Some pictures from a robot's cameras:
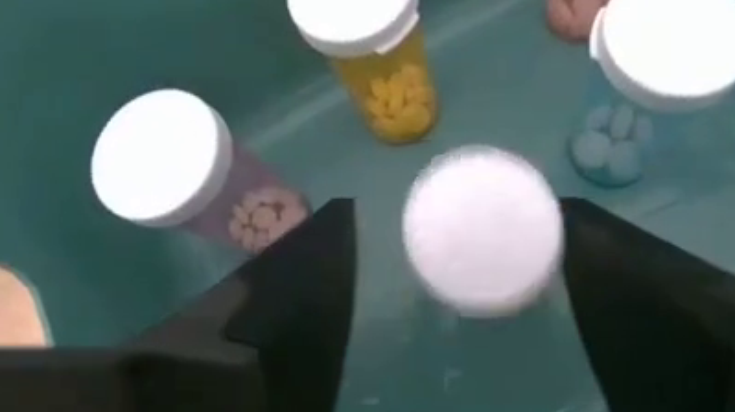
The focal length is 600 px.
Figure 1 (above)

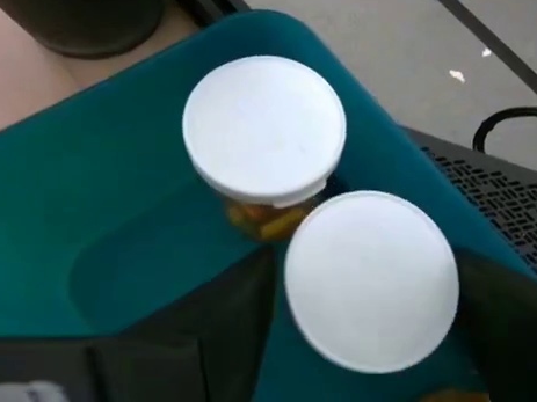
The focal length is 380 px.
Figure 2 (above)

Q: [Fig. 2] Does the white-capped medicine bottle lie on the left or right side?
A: right
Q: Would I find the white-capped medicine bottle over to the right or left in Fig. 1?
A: left
